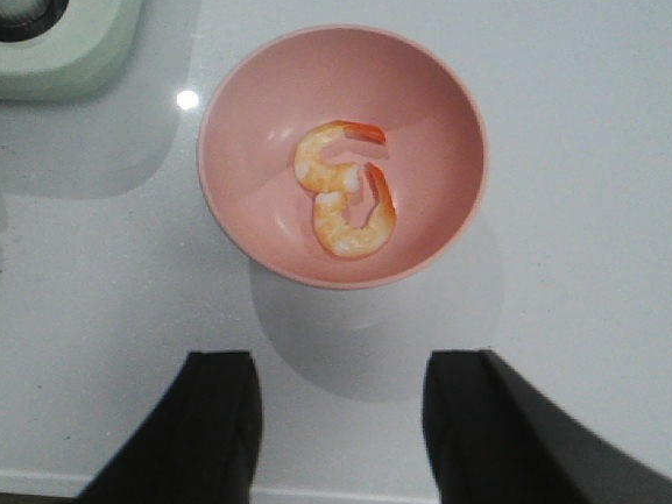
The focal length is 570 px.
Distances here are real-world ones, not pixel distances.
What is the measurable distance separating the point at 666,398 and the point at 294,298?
0.20m

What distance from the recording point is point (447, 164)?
0.29 m

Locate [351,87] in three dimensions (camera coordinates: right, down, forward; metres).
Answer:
(0.008, -0.089, 0.310)

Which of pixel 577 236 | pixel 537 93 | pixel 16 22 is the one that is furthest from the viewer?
pixel 537 93

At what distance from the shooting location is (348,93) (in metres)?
0.31

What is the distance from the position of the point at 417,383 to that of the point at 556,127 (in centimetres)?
17.4

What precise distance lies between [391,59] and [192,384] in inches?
9.40

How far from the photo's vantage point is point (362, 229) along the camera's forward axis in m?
0.30

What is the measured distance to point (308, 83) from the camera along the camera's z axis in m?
0.30

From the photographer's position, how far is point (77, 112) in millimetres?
333

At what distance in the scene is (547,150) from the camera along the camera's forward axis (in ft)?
1.11

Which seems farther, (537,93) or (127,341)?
(537,93)

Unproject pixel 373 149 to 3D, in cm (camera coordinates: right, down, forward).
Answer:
(2.1, -5.7, 32.0)

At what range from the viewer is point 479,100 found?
34.7 cm

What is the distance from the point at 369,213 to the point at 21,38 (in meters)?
0.19

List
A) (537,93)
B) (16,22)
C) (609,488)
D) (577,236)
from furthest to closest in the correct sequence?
(537,93) → (577,236) → (16,22) → (609,488)

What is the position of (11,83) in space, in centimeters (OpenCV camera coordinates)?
(-16.1, -8.4, 28.3)

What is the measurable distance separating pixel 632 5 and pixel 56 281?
38.7 cm

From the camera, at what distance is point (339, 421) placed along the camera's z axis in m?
0.29

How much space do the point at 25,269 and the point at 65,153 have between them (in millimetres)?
70

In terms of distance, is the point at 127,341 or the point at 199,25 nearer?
the point at 127,341

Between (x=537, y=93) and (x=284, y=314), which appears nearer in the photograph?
(x=284, y=314)

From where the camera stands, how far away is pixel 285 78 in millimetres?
296
